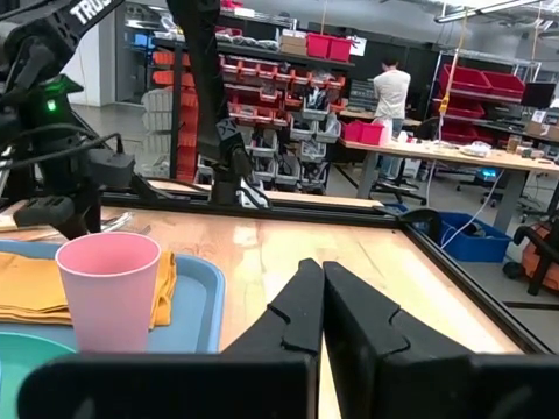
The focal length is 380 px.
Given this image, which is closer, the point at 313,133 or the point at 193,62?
the point at 193,62

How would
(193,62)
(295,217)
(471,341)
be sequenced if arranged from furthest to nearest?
(295,217) > (193,62) > (471,341)

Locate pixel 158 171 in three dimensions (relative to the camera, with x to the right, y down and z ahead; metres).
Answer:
(-0.843, -0.264, 2.638)

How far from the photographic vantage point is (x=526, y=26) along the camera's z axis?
4.550 m

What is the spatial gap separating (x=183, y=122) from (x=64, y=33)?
2.170 metres

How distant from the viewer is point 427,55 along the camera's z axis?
4.355 metres

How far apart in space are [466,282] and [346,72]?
1.914 meters

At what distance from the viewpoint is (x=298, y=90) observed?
7.215 ft

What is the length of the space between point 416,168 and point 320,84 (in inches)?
75.41

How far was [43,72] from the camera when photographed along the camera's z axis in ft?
1.317

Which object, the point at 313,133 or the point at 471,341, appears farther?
the point at 313,133

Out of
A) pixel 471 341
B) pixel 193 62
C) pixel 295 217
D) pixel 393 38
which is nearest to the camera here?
pixel 471 341

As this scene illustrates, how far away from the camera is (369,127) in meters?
2.218

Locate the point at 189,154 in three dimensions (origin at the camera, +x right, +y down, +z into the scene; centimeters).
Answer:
(-61.2, -37.5, 256.0)

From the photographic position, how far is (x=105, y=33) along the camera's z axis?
4.421 m

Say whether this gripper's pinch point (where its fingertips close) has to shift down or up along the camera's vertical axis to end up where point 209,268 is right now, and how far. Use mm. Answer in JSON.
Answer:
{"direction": "down", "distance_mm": 55}

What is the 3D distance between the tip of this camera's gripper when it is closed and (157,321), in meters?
0.327

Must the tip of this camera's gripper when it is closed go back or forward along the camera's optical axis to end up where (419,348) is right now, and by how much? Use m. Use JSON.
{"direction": "back", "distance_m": 0.052}

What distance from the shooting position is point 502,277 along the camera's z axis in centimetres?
245.7

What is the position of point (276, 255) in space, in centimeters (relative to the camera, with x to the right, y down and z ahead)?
(-0.4, 7.0, 57.7)

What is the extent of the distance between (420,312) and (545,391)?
487mm

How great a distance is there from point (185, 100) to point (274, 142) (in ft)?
2.185

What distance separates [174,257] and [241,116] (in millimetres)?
1841

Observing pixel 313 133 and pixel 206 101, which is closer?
pixel 206 101

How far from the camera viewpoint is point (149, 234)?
22.77 inches

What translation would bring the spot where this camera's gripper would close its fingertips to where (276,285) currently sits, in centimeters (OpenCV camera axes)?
(-1.5, 8.1, 38.6)

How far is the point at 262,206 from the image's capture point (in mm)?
713
